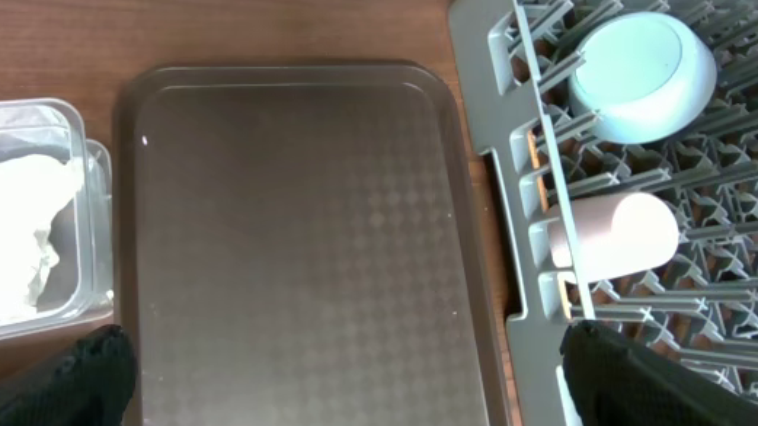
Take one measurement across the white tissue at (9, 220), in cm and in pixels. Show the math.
True size ≈ 10.8 cm
Endpoints: (0, 318), (15, 159)
Apparent size = sqrt((15 - 0)^2 + (318 - 159)^2) = 160 px
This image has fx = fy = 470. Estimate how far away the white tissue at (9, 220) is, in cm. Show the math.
Depth = focal length * true size / apparent size = 470 * 10.8 / 160 = 31.7 cm
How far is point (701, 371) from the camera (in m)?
0.44
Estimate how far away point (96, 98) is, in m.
0.39
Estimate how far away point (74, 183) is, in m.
0.35
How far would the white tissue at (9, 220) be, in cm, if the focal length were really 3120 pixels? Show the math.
Depth = focal length * true size / apparent size = 3120 * 10.8 / 160 = 210.6 cm
